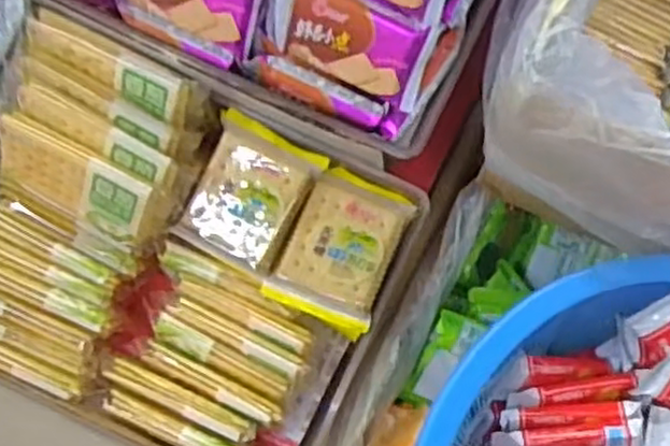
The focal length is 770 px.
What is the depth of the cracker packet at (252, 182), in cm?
53.1
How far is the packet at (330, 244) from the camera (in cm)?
53.4
